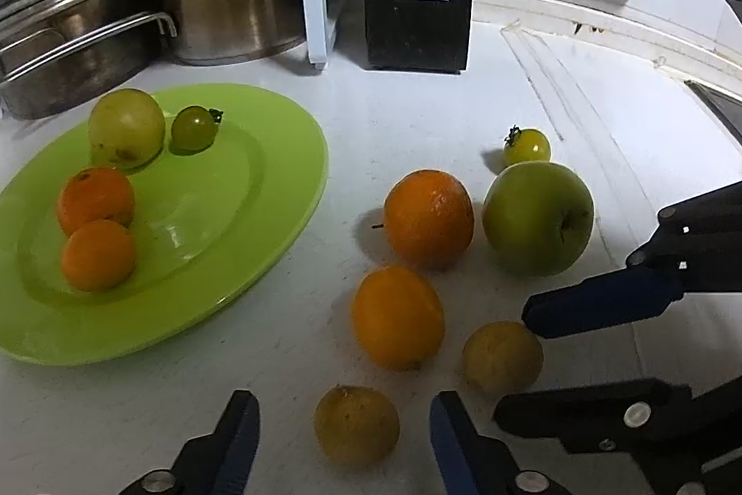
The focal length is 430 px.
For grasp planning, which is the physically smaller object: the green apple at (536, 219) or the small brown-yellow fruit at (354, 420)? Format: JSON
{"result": "small brown-yellow fruit"}
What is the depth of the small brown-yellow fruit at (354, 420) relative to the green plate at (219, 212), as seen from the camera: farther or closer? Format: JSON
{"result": "closer"}
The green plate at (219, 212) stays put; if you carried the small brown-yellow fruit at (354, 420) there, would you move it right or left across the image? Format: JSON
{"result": "left"}
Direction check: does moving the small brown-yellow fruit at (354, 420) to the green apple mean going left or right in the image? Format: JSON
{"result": "right"}
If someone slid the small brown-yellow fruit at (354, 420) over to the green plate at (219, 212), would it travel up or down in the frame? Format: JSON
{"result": "up"}
